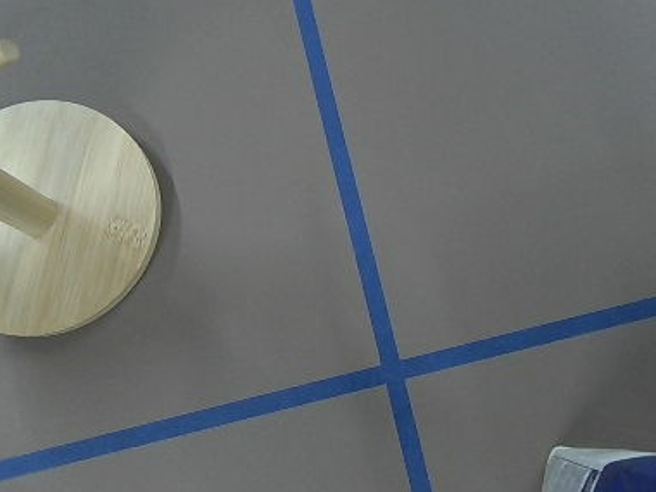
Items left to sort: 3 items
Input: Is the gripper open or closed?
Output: Can't tell; no gripper is clearly visible.
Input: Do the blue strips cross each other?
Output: Yes, they cross.
Input: How far do you reckon point column 168, row 337 is from the wooden mug tree @ column 38, row 214?
Output: ~90 mm
Input: What depth does the camera see point column 170, row 82 at?
Output: The camera is 461 mm from point column 170, row 82.
Input: Estimate the camera's range to the wooden mug tree @ column 38, row 214.
Output: I'd say 421 mm.
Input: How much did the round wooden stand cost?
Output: Can't tell from the photo.
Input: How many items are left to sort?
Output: There are 3 items left to sort.
